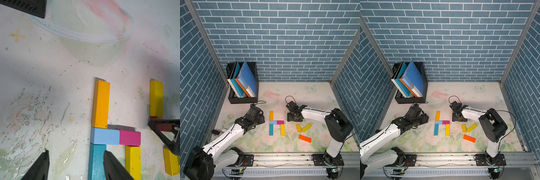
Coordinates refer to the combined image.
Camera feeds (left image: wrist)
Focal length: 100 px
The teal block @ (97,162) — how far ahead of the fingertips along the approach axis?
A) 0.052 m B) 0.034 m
A
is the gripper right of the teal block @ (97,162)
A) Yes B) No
B
